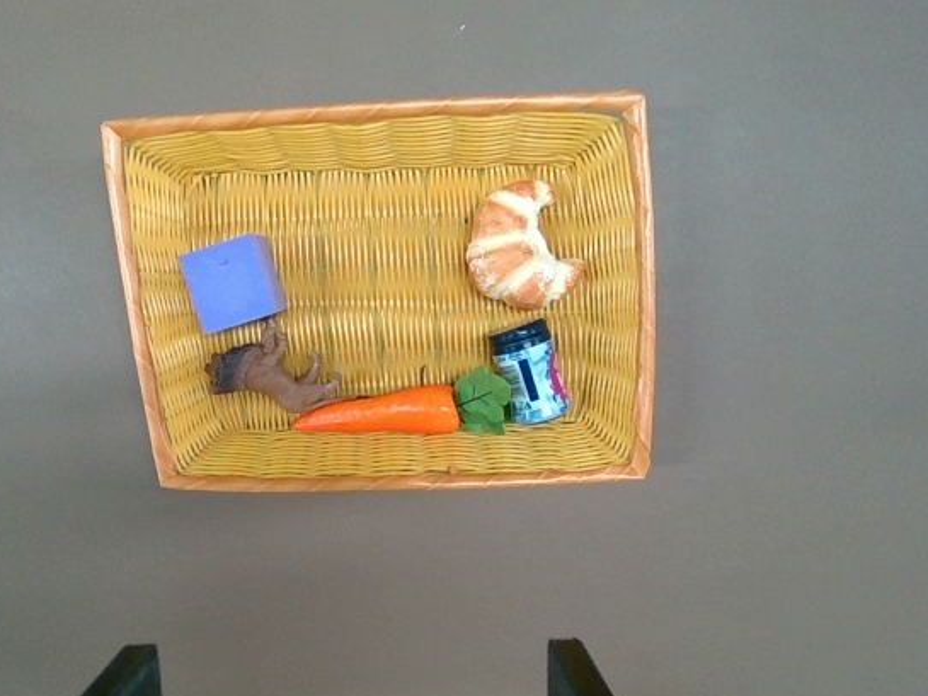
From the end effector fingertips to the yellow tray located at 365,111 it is 39.8 centimeters.
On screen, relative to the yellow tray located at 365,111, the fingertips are lower.
